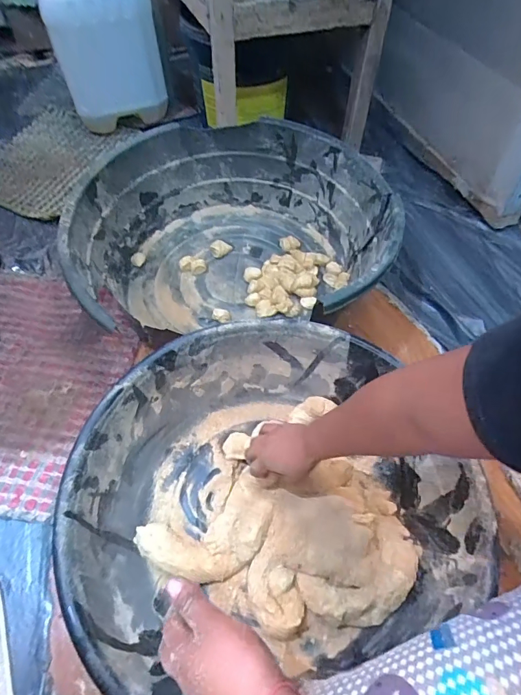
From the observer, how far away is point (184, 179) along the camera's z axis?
1.060 metres

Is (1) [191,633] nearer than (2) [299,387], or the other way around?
(1) [191,633]

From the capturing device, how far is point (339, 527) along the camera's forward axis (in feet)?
2.114

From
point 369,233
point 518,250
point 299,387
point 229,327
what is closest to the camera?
point 229,327

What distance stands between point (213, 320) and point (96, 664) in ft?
2.031

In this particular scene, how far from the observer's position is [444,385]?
360 millimetres

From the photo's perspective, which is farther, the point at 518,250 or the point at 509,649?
the point at 518,250

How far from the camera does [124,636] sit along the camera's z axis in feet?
1.669

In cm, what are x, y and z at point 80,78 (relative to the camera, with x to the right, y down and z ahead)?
(-51.5, -76.6, 120.2)

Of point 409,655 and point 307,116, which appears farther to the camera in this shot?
point 307,116

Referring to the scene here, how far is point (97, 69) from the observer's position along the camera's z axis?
3.880 ft

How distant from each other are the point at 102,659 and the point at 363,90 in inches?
50.63

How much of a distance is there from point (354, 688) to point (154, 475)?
48.6 centimetres

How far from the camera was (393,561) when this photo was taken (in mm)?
610

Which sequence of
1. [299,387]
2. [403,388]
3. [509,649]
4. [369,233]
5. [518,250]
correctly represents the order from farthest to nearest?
1. [518,250]
2. [369,233]
3. [299,387]
4. [403,388]
5. [509,649]

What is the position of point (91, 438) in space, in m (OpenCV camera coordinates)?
(-0.238, 0.129, 0.595)

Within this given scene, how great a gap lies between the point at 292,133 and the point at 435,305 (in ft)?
1.668

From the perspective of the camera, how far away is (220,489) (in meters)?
0.702

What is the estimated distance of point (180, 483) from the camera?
2.340ft

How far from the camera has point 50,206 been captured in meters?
1.140

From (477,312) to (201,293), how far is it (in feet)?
2.043

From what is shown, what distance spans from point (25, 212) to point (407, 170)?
109.1 centimetres

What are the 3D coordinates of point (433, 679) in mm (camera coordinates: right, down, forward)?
(119, 229, 291)
